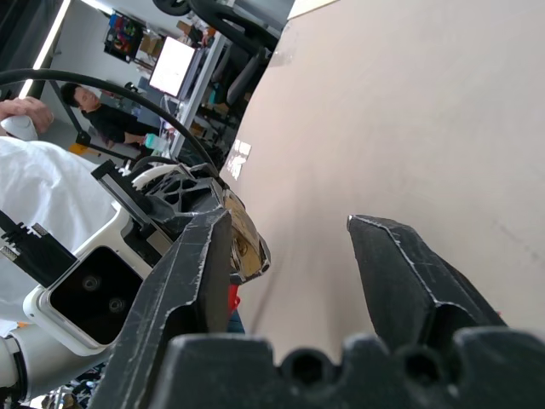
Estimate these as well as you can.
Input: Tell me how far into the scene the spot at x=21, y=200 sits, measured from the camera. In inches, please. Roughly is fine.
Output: Around 28 in.
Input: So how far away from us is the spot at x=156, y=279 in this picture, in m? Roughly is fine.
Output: Around 0.07 m.
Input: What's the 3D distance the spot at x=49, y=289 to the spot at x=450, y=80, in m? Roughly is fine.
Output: Around 0.26 m.
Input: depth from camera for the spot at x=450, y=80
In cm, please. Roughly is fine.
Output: Around 22 cm.
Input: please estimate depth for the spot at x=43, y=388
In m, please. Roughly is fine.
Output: Around 0.24 m.
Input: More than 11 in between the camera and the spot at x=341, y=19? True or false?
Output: True.
